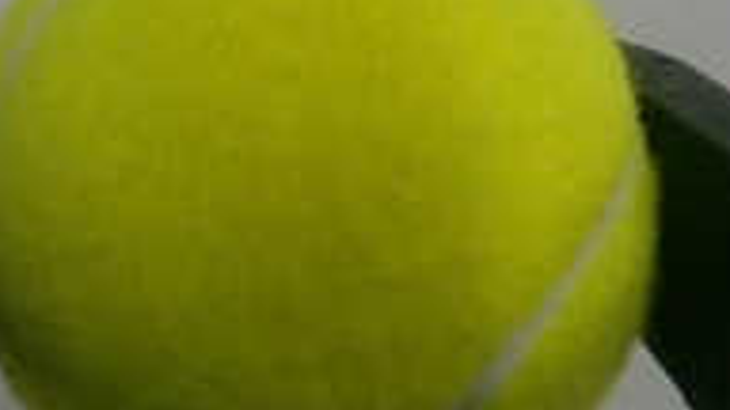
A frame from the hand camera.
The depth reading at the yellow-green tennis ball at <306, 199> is 2.6 in.
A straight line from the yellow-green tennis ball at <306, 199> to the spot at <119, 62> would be 0.8 in long.
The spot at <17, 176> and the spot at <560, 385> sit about 1.9 in from each other.
